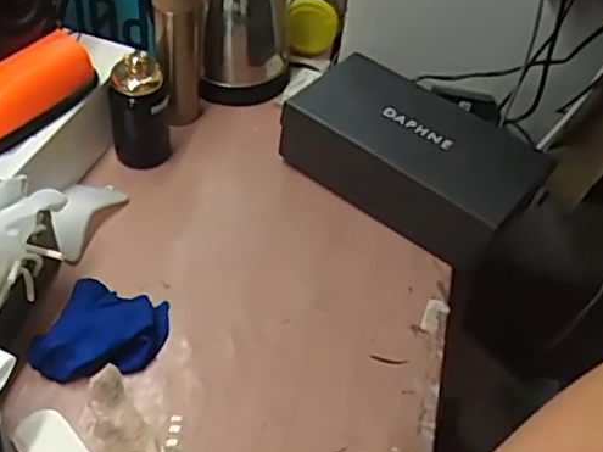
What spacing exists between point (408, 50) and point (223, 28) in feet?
0.964

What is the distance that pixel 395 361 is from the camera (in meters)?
0.775

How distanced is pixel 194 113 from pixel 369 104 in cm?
27.6

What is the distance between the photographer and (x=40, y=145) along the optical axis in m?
0.798

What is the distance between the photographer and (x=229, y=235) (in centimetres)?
88.3

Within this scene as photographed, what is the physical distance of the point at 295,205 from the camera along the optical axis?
0.909 metres

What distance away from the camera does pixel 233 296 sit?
32.01 inches

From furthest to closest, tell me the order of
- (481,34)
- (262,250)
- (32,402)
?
(481,34)
(262,250)
(32,402)

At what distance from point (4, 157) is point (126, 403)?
31.9 cm

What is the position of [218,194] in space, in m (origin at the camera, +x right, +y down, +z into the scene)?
(-0.112, -0.043, 0.920)

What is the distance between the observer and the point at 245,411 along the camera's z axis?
715 millimetres

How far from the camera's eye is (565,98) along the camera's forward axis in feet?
3.155

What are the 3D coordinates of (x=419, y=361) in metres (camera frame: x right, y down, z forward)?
(0.124, 0.146, 0.778)

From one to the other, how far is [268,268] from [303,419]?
201 mm

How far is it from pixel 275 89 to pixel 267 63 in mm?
42

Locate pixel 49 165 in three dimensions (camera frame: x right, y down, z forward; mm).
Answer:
(-311, -76, 817)

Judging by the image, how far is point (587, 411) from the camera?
1.354ft

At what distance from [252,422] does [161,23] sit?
505mm

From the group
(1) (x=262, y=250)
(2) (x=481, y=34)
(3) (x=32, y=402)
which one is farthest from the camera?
(2) (x=481, y=34)

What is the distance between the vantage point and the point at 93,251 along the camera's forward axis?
81.4 centimetres

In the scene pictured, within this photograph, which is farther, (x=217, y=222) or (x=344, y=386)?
(x=217, y=222)

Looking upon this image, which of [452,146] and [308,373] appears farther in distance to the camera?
[452,146]

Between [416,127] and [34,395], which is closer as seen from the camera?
[34,395]
